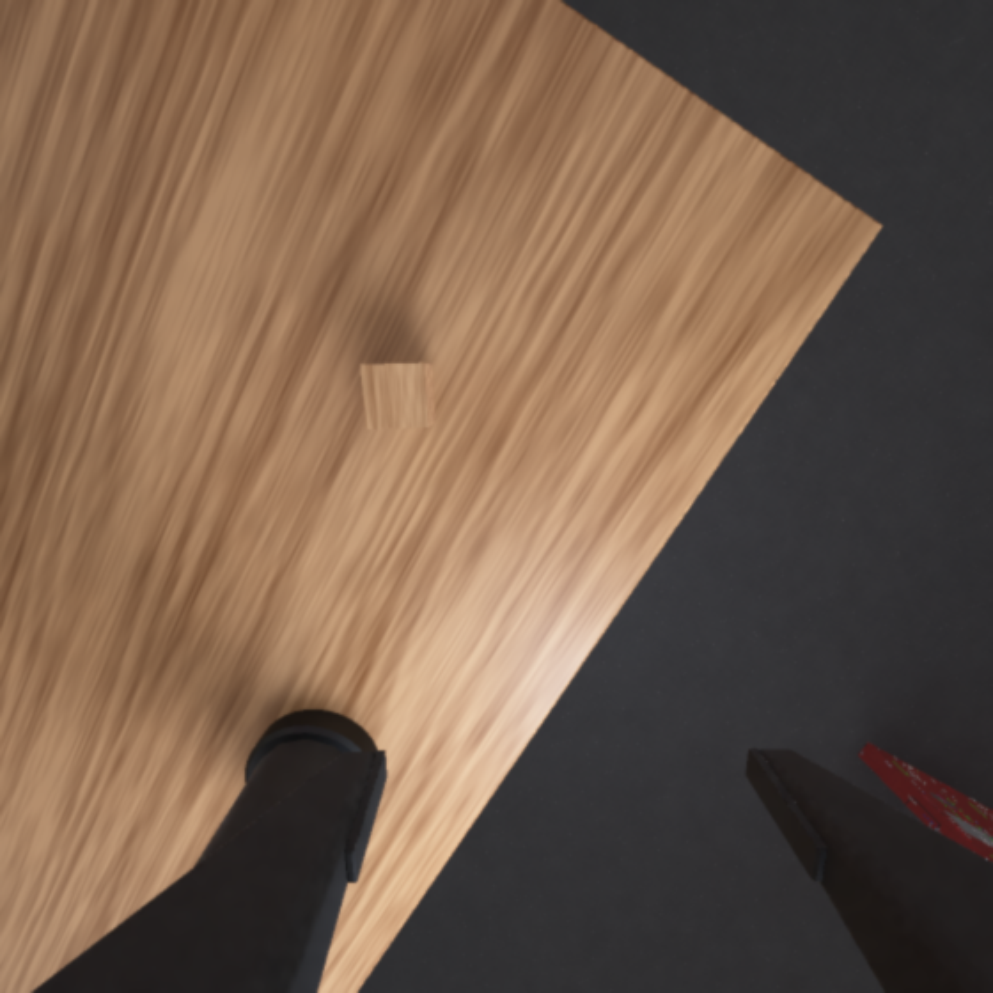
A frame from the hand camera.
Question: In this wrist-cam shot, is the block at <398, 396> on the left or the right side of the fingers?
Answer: Left.

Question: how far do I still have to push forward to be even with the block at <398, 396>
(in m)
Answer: 0.199 metres.

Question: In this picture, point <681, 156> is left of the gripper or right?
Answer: Right.

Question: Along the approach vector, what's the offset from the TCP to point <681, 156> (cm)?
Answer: 23.1 centimetres.

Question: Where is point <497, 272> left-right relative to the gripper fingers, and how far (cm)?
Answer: 1.1 centimetres to the left.

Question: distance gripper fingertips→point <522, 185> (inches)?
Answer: 11.2 inches.

